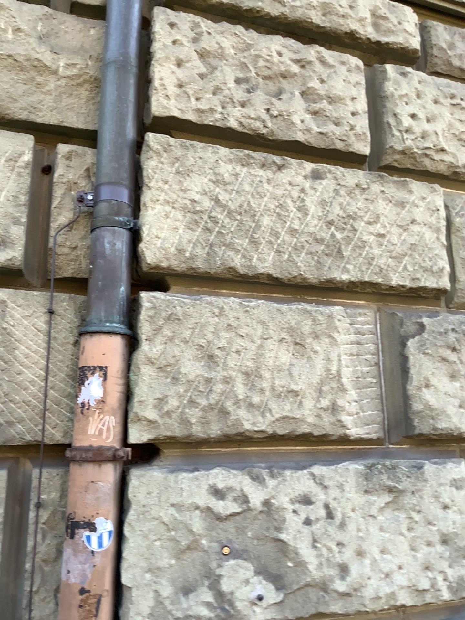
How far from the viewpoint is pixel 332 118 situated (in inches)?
74.5

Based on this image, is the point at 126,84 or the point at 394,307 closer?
the point at 126,84

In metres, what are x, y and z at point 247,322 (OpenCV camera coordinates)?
(0.05, 0.06, 1.58)

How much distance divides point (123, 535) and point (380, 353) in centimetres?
105

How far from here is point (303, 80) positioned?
188cm

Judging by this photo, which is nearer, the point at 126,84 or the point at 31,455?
the point at 31,455

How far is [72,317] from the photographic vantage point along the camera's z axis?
154 cm

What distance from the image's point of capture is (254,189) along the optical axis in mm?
1704

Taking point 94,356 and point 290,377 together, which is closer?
point 94,356

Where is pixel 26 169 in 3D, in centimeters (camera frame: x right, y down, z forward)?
(-65, -43, 163)

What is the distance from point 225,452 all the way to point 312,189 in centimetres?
93

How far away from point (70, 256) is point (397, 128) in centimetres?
133

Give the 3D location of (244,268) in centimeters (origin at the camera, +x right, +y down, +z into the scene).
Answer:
(4, -11, 165)

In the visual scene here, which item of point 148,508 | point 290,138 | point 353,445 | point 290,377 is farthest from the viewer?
point 290,138

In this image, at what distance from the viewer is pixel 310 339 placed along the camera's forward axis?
5.40 feet

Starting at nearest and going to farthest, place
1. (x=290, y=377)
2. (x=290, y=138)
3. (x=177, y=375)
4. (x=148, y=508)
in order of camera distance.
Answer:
1. (x=148, y=508)
2. (x=177, y=375)
3. (x=290, y=377)
4. (x=290, y=138)

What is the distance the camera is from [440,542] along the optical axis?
1635 mm

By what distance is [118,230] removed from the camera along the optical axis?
157 centimetres

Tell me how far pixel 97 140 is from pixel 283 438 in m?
1.13

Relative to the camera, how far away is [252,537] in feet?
4.78

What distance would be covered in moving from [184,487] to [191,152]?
1.01 meters

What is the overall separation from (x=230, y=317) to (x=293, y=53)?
3.42 feet

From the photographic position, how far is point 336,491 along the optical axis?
157 cm
